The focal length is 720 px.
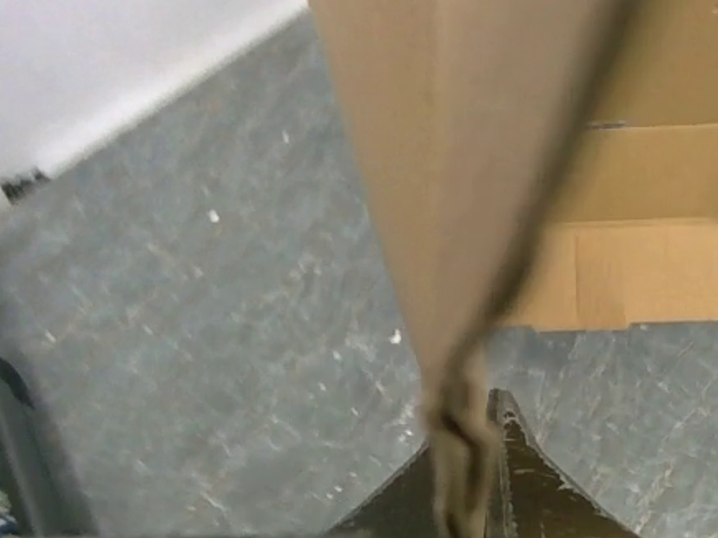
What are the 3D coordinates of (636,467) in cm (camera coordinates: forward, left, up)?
(44.4, -18.4, -13.2)

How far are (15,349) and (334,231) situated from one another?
0.26m

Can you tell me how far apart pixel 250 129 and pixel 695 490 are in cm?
48.8

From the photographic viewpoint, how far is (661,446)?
44.7 centimetres

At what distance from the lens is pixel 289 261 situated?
59.7cm

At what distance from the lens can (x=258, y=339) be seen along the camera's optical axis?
0.57m

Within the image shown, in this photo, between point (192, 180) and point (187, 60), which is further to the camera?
point (187, 60)

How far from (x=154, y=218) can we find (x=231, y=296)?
114 millimetres

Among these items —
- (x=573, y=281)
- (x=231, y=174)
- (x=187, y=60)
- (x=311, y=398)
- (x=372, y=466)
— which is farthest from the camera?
(x=187, y=60)

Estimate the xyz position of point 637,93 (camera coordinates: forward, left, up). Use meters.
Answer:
(0.344, -0.139, 0.089)

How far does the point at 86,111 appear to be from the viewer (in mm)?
726

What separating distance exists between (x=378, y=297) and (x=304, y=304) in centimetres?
5.9

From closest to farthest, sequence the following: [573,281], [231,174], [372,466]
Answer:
[573,281]
[372,466]
[231,174]

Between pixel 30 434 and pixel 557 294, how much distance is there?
15.04 inches

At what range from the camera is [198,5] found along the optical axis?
0.72m

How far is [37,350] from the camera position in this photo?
60.7cm

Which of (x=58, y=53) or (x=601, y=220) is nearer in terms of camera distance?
(x=601, y=220)

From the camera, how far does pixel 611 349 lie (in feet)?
1.61

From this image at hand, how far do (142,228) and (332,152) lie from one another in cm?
17.2

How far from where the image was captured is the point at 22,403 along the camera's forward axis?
0.56 m

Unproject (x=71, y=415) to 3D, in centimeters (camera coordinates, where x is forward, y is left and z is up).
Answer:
(56.8, 20.9, -11.0)

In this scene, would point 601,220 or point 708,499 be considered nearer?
point 601,220

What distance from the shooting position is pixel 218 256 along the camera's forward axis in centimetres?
61.6
